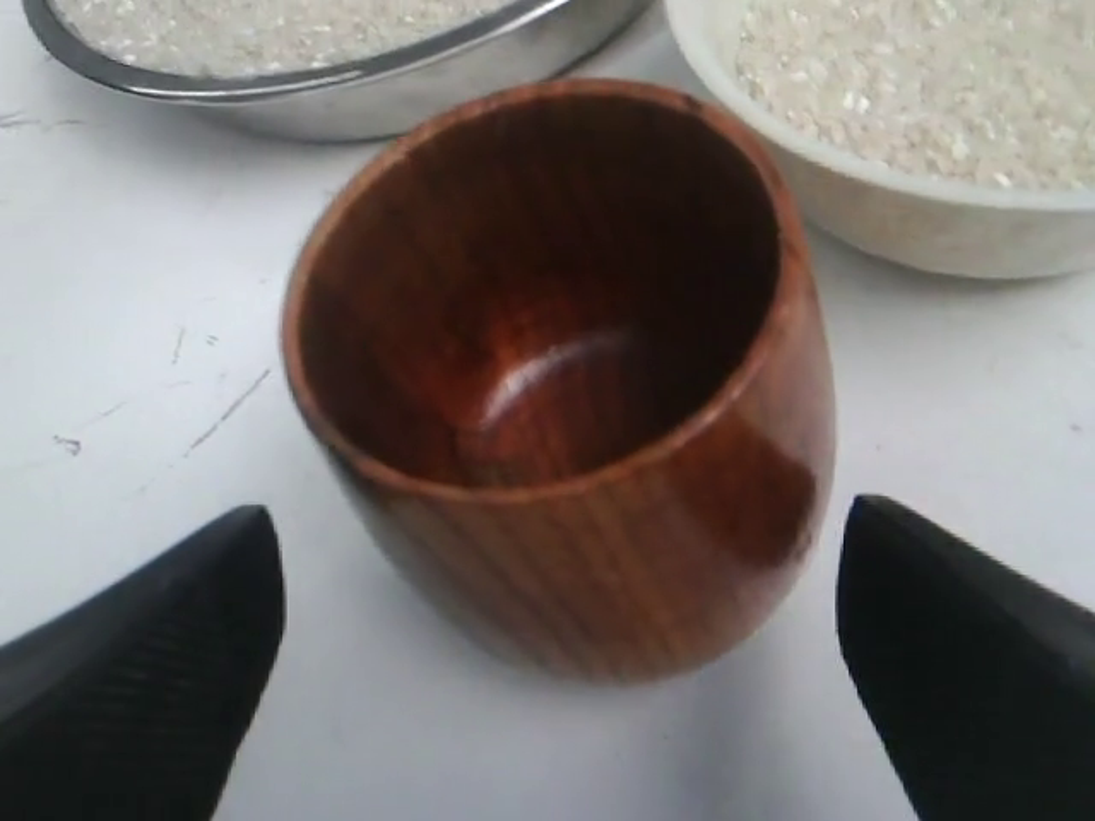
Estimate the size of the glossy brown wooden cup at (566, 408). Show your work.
True size ~ 8.7 cm
Endpoints: (503, 93), (622, 680)
Size in pixels = sqrt((622 - 503)**2 + (680 - 93)**2) = 599 px
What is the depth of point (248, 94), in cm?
20.4
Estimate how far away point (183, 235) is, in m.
0.24
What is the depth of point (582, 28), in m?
0.21
